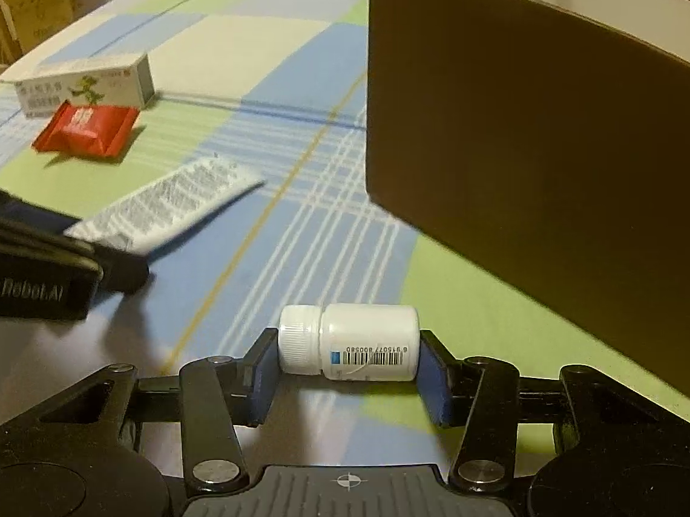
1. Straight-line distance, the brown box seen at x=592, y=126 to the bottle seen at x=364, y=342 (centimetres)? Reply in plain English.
The brown box seen at x=592, y=126 and the bottle seen at x=364, y=342 are 9.7 cm apart.
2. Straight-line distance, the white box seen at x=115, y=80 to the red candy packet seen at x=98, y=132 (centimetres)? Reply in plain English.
The white box seen at x=115, y=80 and the red candy packet seen at x=98, y=132 are 6.0 cm apart.
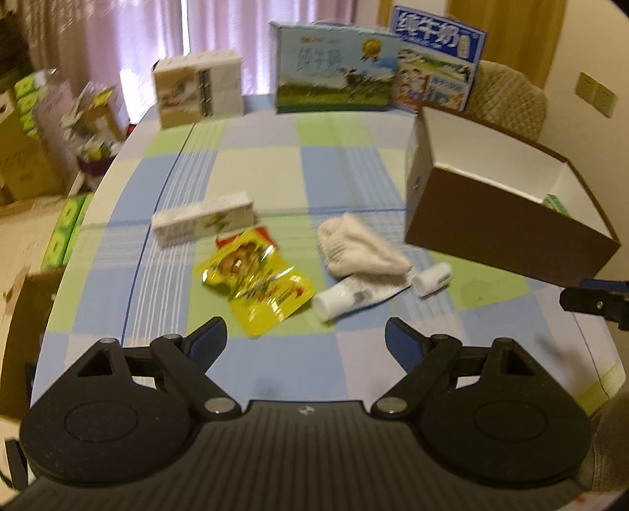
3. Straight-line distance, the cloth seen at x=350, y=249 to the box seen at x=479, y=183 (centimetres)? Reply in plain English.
The cloth seen at x=350, y=249 and the box seen at x=479, y=183 are 16.1 cm apart.
